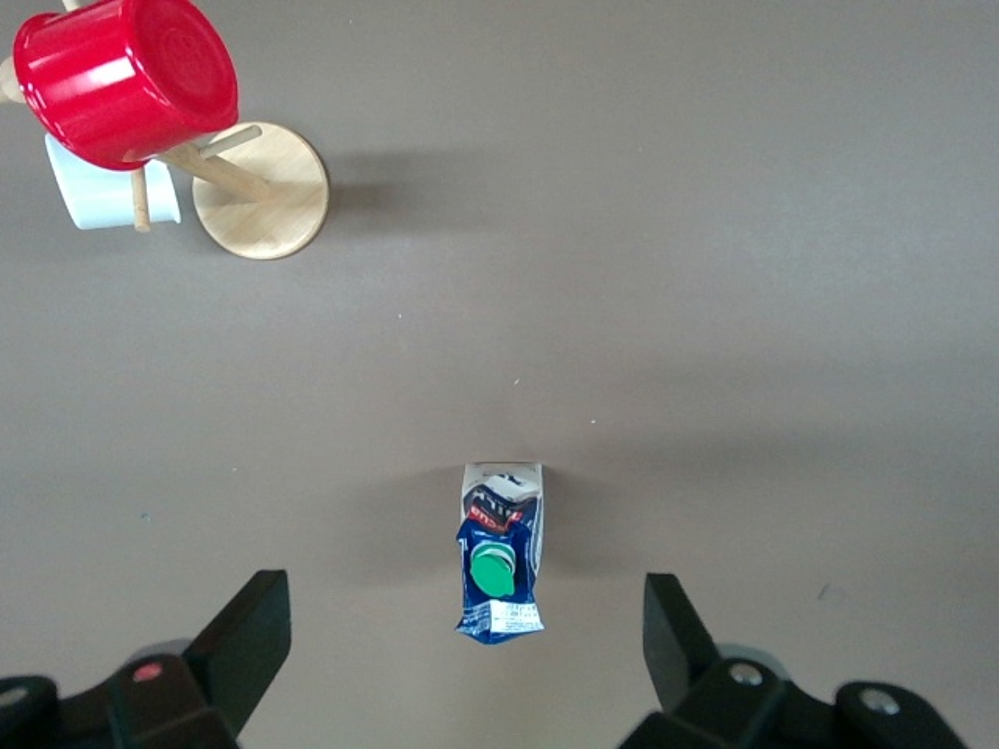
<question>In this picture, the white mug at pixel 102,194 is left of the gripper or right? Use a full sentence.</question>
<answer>To reach the white mug at pixel 102,194, the hand has to go left.</answer>
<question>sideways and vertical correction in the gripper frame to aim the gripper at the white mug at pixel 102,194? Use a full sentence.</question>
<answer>The alignment correction needed for the white mug at pixel 102,194 in the gripper's own frame is 26.0 cm left and 16.6 cm up.</answer>
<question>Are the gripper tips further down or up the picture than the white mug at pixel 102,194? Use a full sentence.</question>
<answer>The gripper tips are further down in the picture.</answer>
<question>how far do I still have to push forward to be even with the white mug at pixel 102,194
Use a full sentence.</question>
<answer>Moving straight along its axis, the tool tip reaches the level of the white mug at pixel 102,194 after 25.2 cm.</answer>
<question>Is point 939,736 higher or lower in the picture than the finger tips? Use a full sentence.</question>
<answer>Point 939,736 is lower in the picture.</answer>
